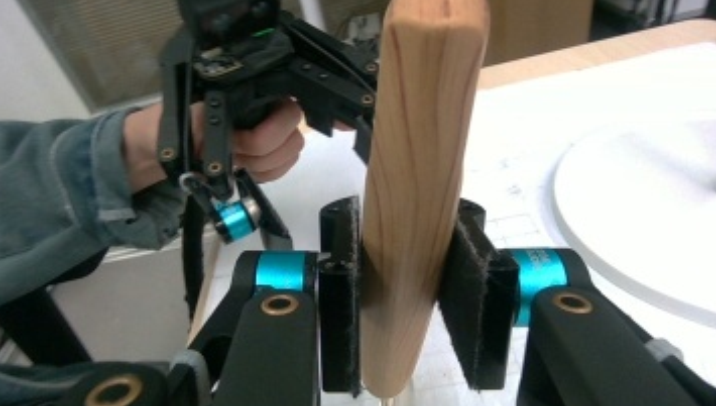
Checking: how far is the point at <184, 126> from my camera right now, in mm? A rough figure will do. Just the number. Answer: 206
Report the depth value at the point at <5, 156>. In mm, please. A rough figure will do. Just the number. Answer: 320
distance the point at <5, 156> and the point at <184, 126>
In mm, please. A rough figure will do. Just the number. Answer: 213
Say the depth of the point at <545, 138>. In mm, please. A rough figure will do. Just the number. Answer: 385
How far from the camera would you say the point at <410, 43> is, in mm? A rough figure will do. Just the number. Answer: 68
